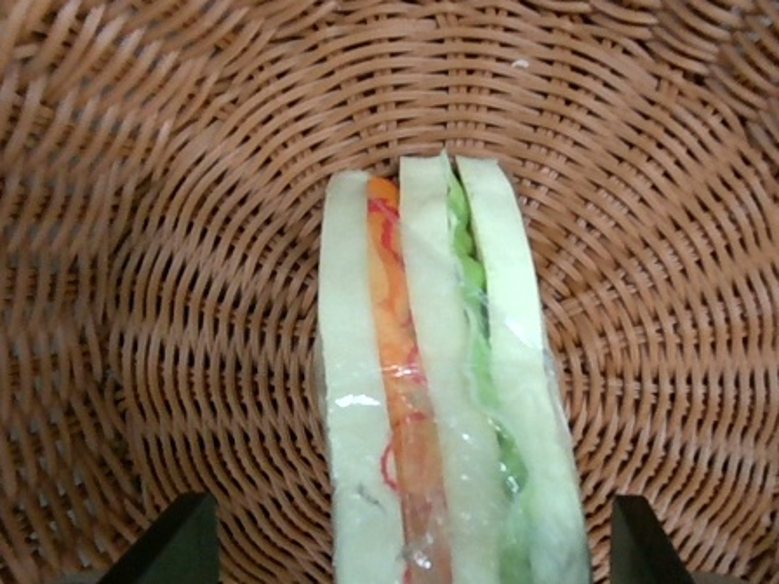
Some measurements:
<question>The brown woven basket at pixel (x=117, y=212) would end up on which side, left or right, if the picture were turned through 180°?</question>
<answer>Right</answer>
<question>Nudging the brown woven basket at pixel (x=117, y=212) so it sits further from the image's vertical centre line means moving it which way, left or right?</question>
<answer>Left</answer>
